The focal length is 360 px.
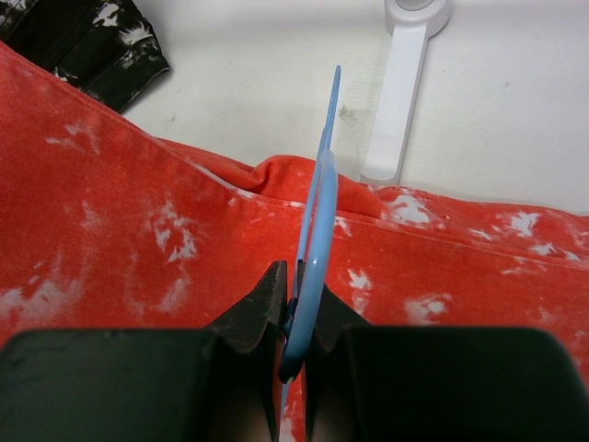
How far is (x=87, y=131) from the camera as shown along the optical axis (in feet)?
0.534

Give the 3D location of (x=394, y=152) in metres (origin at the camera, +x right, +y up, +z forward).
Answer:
(0.088, 0.058, 0.310)

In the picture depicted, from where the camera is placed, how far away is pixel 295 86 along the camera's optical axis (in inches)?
14.61

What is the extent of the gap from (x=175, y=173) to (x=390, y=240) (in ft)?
0.451

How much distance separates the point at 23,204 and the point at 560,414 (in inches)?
6.80

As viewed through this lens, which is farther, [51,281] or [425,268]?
[425,268]

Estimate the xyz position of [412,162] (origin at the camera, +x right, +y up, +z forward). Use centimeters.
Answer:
(10.8, 5.1, 32.3)

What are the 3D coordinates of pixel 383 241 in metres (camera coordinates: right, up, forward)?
(0.059, -0.014, 0.234)

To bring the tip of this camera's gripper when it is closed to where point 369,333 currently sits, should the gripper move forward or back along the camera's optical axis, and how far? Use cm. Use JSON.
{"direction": "back", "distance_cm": 11.1}

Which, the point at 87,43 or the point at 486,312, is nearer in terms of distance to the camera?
the point at 486,312

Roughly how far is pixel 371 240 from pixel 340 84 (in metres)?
0.192

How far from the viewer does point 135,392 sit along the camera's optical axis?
0.100ft

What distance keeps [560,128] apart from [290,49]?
261mm

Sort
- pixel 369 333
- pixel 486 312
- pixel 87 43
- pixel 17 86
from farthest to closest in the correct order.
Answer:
pixel 87 43 → pixel 486 312 → pixel 17 86 → pixel 369 333

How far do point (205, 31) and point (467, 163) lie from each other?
0.323m

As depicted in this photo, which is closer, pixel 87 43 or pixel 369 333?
pixel 369 333

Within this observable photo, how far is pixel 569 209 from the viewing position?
0.282m

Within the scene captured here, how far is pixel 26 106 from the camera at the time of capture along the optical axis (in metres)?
0.144

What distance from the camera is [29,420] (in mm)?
29

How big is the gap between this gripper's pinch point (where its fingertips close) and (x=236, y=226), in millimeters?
90

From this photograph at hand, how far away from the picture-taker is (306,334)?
3.19 inches

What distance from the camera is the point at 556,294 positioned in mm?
217

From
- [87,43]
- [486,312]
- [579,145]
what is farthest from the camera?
[87,43]

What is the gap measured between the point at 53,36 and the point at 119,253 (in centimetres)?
33.5

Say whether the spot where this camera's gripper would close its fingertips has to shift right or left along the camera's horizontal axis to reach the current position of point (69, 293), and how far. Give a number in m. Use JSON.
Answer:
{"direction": "left", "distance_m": 0.096}

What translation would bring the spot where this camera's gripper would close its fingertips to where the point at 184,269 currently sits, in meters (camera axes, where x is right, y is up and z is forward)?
(-0.059, -0.007, 0.052)

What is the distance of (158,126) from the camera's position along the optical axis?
0.409 m
